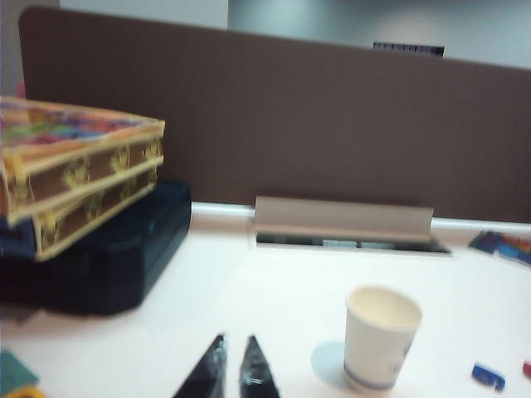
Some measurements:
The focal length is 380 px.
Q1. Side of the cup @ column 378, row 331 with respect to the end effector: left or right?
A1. right

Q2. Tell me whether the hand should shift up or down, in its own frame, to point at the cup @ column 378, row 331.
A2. Down

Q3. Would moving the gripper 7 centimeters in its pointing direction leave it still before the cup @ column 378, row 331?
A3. Yes

